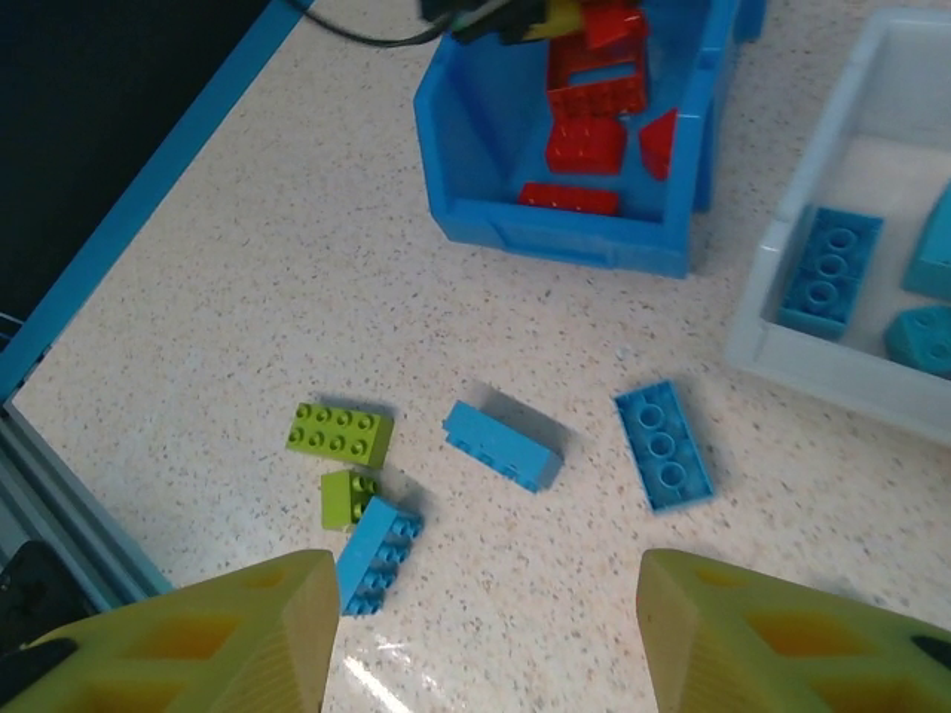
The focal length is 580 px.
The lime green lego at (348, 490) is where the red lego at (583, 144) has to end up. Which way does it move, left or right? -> left
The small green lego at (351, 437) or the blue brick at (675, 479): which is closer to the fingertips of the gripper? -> blue brick
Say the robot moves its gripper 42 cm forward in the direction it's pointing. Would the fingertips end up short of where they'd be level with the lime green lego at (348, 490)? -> No.
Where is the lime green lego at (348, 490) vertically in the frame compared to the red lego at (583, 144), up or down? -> down
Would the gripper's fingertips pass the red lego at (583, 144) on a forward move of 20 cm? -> No.
